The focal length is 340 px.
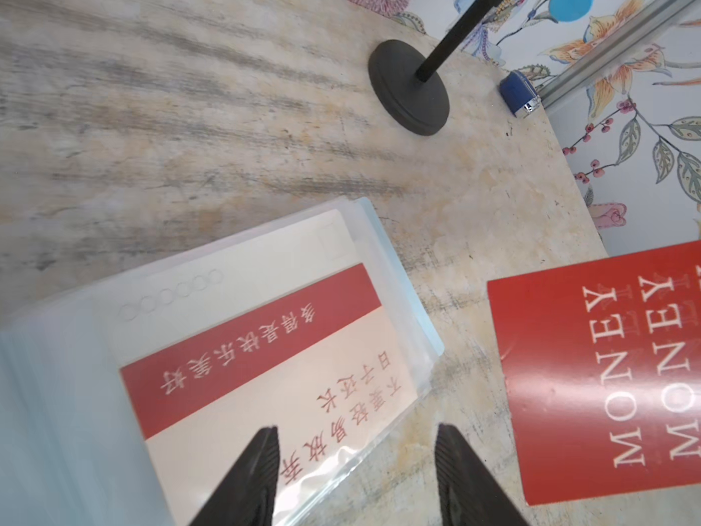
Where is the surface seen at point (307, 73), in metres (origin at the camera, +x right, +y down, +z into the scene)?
(-0.040, -0.166, 0.312)

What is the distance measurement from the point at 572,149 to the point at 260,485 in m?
0.79

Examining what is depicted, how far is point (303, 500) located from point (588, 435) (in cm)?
13.4

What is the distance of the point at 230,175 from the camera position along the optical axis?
238mm

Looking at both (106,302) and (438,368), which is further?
(438,368)

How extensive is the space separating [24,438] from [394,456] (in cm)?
20.0

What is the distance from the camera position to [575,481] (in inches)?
5.34

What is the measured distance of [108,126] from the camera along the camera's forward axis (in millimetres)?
206

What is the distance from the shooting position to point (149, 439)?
145 millimetres

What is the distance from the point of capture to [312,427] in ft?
0.59

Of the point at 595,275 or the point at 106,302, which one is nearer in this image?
the point at 595,275

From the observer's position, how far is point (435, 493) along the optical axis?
245 millimetres

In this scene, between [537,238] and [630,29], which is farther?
[630,29]

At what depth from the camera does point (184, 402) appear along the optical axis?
0.15 metres

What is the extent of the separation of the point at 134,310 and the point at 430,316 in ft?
0.73

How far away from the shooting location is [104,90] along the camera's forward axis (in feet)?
0.69

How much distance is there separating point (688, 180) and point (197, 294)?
0.74m

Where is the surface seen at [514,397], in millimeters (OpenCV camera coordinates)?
(69, 52, 139)

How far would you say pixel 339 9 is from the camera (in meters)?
0.37

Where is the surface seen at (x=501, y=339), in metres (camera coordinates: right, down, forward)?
(0.064, 0.030, 0.141)

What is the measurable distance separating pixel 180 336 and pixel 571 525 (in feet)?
1.23

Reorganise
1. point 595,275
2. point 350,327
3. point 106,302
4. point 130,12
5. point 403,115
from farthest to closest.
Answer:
point 403,115, point 130,12, point 350,327, point 106,302, point 595,275

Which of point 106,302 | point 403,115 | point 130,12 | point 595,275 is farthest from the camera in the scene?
point 403,115
